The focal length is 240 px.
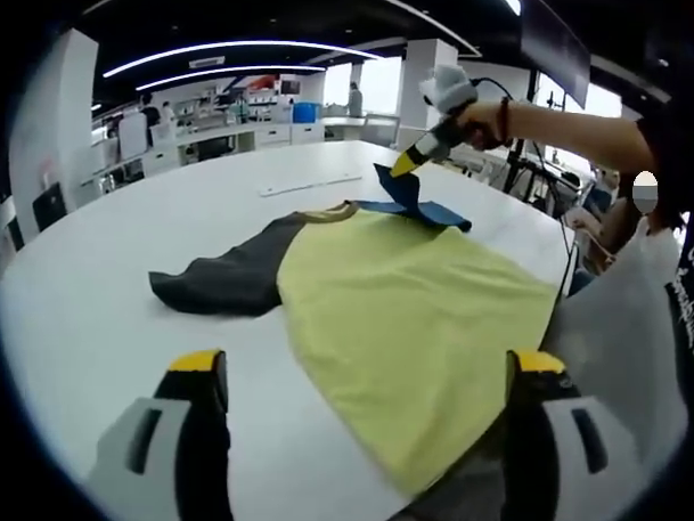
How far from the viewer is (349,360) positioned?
21.1 centimetres

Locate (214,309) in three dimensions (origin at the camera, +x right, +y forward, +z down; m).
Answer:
(-0.154, 0.245, 0.057)

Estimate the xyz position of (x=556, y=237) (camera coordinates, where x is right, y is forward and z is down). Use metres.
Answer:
(0.556, 0.459, -0.058)

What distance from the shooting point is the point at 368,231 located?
0.403 m

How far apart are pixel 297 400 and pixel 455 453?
13.9 centimetres

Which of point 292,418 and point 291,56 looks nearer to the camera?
point 292,418

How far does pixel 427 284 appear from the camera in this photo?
30.2 centimetres

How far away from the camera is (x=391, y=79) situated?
432.5 cm

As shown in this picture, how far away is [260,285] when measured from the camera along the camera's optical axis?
274mm

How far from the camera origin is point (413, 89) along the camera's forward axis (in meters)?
3.563

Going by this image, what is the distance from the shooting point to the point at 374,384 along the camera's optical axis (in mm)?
192

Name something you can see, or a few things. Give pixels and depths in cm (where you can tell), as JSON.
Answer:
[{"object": "white table", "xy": [103, 282]}, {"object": "shirt", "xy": [410, 316], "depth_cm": 25.9}, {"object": "blue sleeve", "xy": [413, 202], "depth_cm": 39.6}]

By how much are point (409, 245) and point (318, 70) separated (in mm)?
7591

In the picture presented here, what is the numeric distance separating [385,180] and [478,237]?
215 millimetres

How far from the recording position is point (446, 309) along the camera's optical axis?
0.267 metres

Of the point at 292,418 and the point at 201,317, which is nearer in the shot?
the point at 292,418

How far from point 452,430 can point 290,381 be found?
0.148 meters

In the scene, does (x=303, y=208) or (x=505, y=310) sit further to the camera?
(x=303, y=208)
